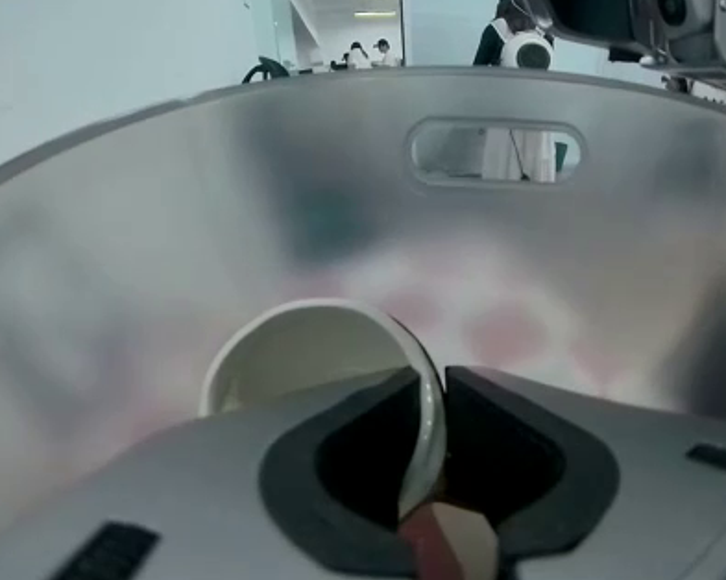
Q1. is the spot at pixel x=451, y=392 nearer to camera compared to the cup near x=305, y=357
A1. yep

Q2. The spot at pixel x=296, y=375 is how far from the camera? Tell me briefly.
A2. Maybe 153 millimeters.

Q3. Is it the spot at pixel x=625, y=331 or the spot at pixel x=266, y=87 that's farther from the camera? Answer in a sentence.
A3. The spot at pixel x=625, y=331 is further.

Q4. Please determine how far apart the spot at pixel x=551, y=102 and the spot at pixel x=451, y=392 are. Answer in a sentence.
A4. They're about 127 millimeters apart.

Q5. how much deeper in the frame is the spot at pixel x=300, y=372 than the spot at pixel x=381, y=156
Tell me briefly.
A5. Just about 29 millimeters.

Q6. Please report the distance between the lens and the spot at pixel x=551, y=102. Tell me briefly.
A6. 82 millimeters from the camera.

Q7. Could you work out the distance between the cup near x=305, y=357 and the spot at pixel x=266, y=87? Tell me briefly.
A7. Close to 138 millimeters.

